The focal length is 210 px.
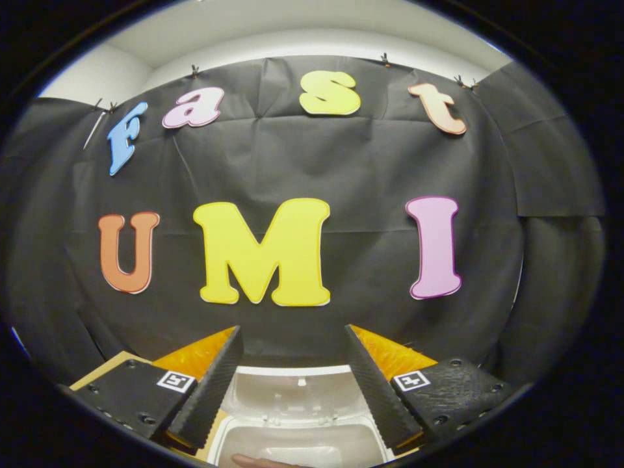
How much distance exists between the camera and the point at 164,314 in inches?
18.25

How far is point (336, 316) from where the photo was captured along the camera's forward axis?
0.499 meters

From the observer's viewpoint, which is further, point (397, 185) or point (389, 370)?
point (397, 185)

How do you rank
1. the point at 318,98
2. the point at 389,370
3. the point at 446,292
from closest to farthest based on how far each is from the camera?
the point at 389,370 < the point at 446,292 < the point at 318,98

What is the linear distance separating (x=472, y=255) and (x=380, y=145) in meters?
0.453

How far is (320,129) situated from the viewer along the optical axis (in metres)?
0.520

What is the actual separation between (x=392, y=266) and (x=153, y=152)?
0.828 meters

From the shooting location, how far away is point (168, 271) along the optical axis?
0.479 m

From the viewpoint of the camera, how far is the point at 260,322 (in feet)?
1.619

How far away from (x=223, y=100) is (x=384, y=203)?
63.7 centimetres

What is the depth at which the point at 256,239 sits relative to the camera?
0.496 meters

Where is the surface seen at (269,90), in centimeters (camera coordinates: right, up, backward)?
(-12.6, 54.1, -52.0)

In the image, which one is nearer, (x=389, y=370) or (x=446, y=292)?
(x=389, y=370)

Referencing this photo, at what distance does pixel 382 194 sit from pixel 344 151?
0.542 feet

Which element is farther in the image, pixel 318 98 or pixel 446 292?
pixel 318 98

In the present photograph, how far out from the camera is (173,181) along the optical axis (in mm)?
495

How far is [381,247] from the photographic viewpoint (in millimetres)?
503

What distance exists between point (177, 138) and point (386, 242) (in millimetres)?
722

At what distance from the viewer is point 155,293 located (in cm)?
46.7

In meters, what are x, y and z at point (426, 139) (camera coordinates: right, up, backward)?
(0.357, 0.329, -0.504)

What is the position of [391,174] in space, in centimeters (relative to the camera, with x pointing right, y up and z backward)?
(21.8, 18.3, -51.5)

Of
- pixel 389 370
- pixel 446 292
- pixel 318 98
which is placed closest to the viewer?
pixel 389 370

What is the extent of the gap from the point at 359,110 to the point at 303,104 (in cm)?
17.4
